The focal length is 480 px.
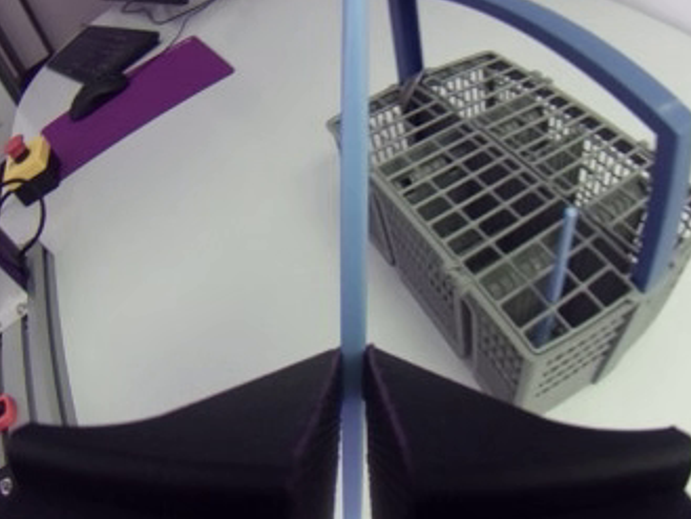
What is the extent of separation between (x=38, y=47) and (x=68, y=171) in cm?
412.9

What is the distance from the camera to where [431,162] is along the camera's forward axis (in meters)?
0.272

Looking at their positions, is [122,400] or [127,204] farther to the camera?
[127,204]

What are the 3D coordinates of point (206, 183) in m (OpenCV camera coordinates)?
(-0.153, -0.082, 0.506)

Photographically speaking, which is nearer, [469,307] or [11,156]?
[469,307]

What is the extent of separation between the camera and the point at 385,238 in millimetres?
347

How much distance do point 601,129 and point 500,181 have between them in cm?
8.4

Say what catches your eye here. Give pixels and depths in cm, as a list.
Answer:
- basket [513,215]: 23.3 cm
- blue stick [351,196]: 10.1 cm

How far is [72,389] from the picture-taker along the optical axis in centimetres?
37.8

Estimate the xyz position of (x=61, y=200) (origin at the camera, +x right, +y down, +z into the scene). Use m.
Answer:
(-0.392, -0.076, 0.574)

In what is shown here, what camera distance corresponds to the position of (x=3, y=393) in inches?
13.91

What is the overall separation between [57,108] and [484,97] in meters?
0.849

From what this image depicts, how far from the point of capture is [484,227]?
0.239 metres

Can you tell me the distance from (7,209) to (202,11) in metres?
0.587

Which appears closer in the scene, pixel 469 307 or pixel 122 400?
pixel 469 307

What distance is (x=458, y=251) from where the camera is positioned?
0.788 feet

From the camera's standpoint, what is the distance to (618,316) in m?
0.189

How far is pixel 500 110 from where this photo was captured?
11.32 inches
